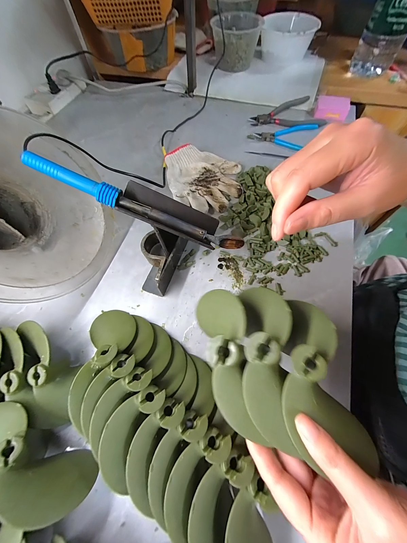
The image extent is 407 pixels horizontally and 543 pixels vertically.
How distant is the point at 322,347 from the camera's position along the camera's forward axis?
0.188 m

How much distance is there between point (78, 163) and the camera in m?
0.298

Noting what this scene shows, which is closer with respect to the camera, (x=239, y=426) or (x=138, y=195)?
(x=239, y=426)

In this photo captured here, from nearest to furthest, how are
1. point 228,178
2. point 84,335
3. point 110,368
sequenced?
point 110,368, point 84,335, point 228,178

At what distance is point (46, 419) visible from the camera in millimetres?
240

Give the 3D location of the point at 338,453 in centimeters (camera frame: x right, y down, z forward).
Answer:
(9.6, 13.0, 14.6)

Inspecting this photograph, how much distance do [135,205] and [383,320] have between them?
16.42 inches

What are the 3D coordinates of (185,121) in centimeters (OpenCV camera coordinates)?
(-4.8, -39.9, 54.5)

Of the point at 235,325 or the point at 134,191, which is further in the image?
the point at 134,191

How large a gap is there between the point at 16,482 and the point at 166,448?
13.5cm

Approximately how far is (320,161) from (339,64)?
0.829 meters

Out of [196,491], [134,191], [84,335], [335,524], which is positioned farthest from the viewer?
[84,335]

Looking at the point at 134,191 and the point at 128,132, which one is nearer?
the point at 134,191

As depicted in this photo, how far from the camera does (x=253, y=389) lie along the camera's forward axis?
0.600 ft

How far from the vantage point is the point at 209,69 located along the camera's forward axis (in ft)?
2.090

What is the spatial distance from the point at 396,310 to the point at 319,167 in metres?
0.329

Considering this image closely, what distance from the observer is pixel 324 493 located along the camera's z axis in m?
0.159

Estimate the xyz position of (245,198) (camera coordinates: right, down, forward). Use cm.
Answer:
(8.1, -13.9, 39.0)

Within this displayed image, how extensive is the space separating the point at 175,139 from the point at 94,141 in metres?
0.217

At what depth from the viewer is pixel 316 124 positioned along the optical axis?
0.488 meters

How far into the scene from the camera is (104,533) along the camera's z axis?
207 mm

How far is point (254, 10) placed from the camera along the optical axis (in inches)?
23.64

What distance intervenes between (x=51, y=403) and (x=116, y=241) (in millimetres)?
246
